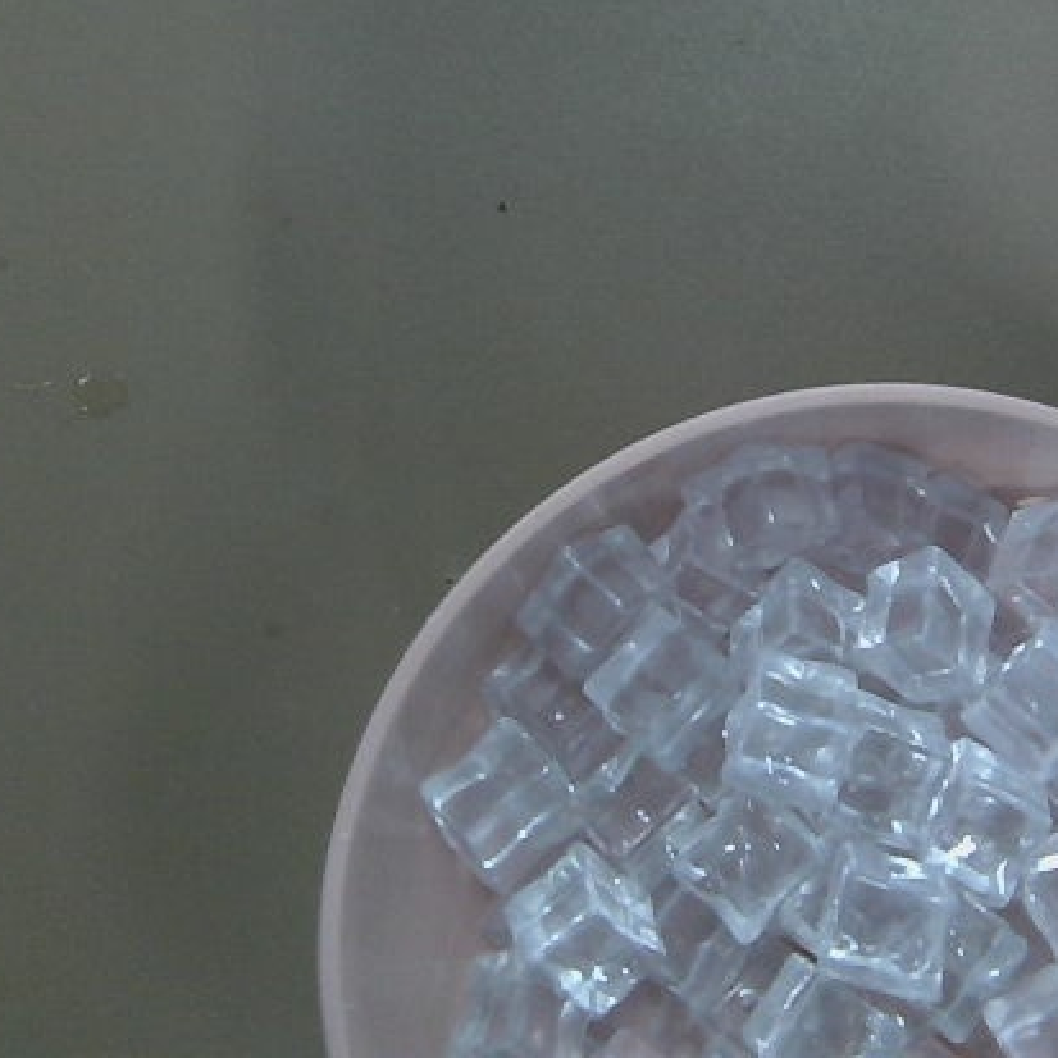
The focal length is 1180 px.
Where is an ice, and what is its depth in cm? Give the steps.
Pixel: (505, 803)
Edge pixels: (452, 847), (555, 762)
Apparent size = √((555 − 452)² + (847 − 762)²) = 134 px
True size ≈ 2.6 cm
Depth = focal length × true size ÷ apparent size = 1180 × 2.6 ÷ 134 = 22.9 cm
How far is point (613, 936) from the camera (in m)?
0.24
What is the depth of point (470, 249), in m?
0.30
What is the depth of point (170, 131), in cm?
30.2
